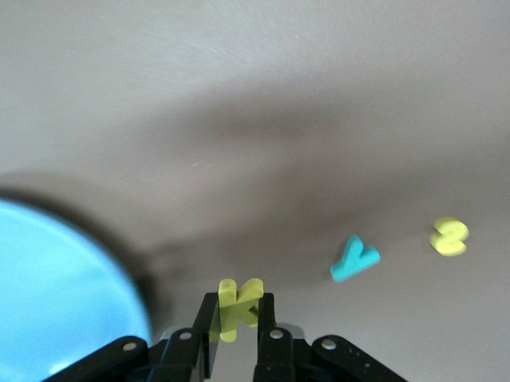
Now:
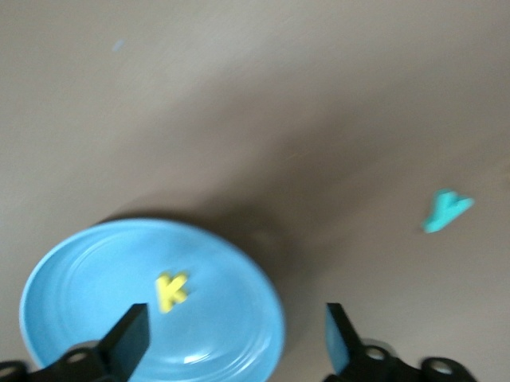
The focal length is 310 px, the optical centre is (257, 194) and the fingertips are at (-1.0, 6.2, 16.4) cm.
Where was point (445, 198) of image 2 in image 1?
[357, 246]
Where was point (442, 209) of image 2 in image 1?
[351, 257]
